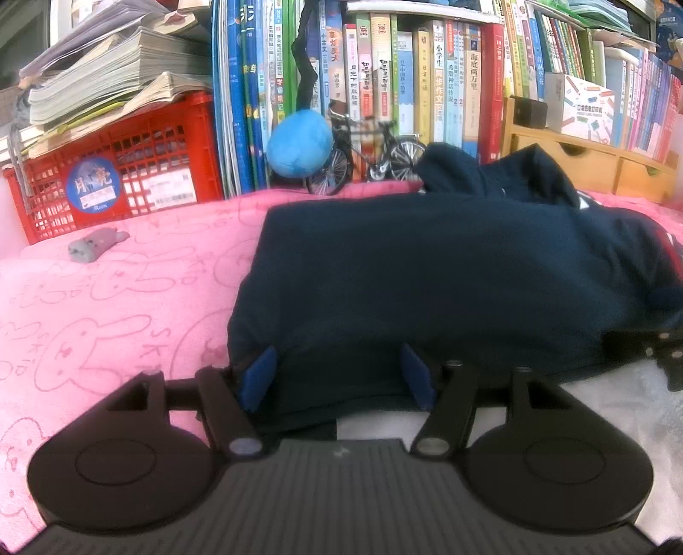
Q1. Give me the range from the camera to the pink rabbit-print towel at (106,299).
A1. approximately 0.211m

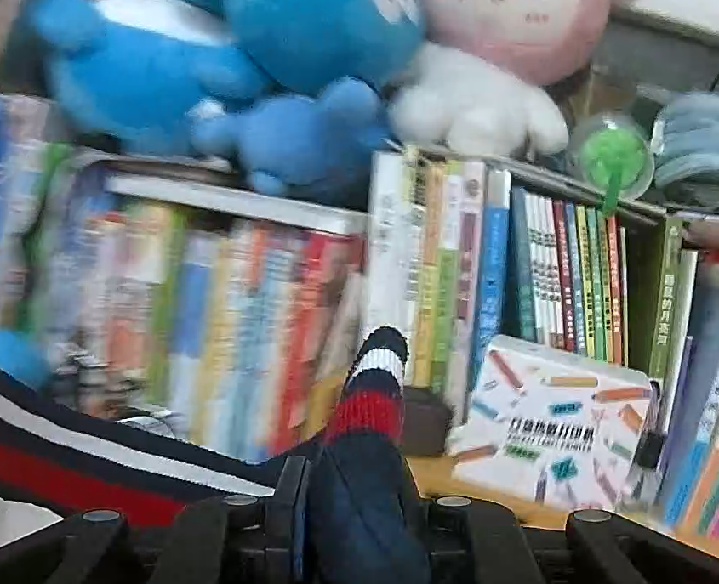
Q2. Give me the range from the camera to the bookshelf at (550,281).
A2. approximately 0.465m

